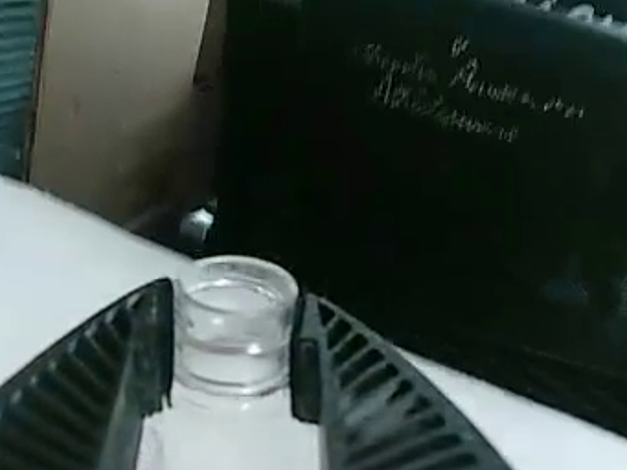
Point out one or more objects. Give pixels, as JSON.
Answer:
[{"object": "topless bottle", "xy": [239, 303]}]

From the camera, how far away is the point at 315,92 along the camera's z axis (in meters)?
0.575

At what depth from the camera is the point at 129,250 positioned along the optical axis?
0.496 meters

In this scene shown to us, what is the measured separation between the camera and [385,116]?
56.4cm

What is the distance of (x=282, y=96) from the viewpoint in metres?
0.585

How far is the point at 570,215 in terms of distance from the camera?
0.560 meters

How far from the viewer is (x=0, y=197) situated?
52.0 cm

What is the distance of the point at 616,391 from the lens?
0.608 meters

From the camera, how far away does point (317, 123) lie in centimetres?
58.5
